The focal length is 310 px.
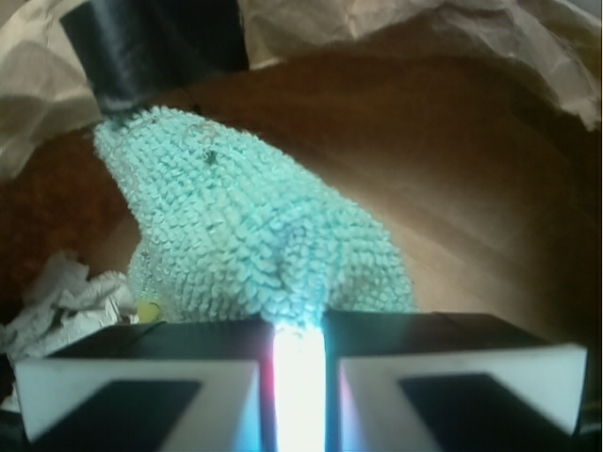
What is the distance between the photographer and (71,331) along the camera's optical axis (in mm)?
114

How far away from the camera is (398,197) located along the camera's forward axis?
0.467 ft

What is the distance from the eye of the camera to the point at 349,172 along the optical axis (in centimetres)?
14.4

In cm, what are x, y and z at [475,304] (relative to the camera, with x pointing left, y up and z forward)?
(-8.5, -3.3, 13.5)

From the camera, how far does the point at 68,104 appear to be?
0.063m

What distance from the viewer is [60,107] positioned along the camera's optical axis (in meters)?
0.063

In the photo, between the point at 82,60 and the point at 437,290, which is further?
the point at 437,290

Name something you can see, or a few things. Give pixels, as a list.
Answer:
- white-grey crumpled rag (56, 312)
- blue cloth (254, 245)

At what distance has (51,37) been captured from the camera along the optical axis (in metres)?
0.056

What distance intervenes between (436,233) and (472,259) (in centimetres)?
2.0

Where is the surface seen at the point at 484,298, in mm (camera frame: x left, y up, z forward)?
(-89, -30, 135)

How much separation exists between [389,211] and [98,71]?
12.2 cm

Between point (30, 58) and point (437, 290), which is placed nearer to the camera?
point (30, 58)

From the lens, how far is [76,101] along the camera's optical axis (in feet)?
0.206

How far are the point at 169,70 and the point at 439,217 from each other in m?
0.124

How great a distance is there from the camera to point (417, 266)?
0.460ft

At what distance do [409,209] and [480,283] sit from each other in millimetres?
46
